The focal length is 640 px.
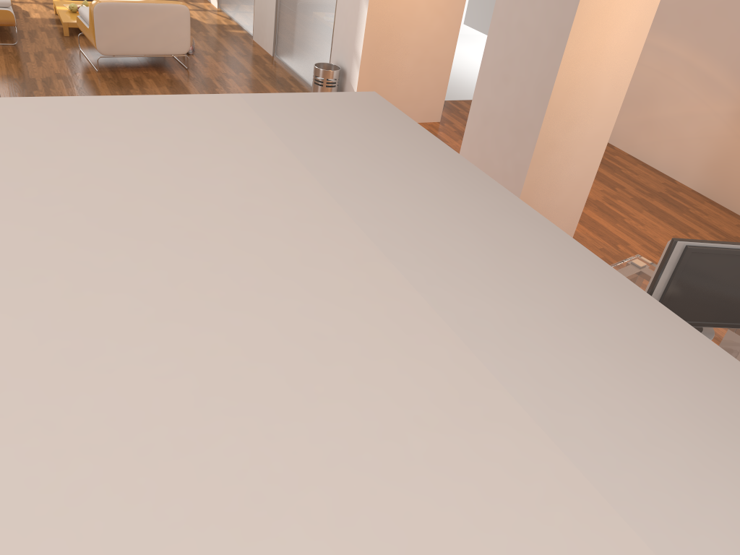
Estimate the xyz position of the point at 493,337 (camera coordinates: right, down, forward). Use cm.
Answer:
(5, 2, 25)

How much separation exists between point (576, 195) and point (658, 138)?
7.85 ft

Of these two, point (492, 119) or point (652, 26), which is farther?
point (652, 26)

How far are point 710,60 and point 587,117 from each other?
8.06 ft

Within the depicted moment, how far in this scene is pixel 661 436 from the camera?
0.71 ft

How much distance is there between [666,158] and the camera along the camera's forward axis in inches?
241

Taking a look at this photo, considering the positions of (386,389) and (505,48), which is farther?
(505,48)

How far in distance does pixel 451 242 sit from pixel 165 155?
16 cm

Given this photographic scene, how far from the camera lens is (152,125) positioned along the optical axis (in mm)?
369

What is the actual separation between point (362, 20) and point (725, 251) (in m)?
4.14

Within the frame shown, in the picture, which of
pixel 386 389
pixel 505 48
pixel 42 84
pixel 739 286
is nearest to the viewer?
pixel 386 389

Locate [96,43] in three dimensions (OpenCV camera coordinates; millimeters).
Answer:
(-2578, -2203, 6039)

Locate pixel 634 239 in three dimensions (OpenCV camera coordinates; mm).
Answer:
(2009, -289, 4875)

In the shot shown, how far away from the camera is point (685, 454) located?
0.69ft

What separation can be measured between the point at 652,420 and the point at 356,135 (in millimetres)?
252

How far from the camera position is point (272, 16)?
289 inches

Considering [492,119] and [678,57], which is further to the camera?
[678,57]

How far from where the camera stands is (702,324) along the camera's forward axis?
247 cm

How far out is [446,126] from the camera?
251 inches

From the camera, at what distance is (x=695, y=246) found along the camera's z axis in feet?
7.41

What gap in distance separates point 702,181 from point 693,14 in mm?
1469

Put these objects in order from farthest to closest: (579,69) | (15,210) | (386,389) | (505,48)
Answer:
(505,48)
(579,69)
(15,210)
(386,389)

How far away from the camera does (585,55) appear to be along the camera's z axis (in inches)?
146
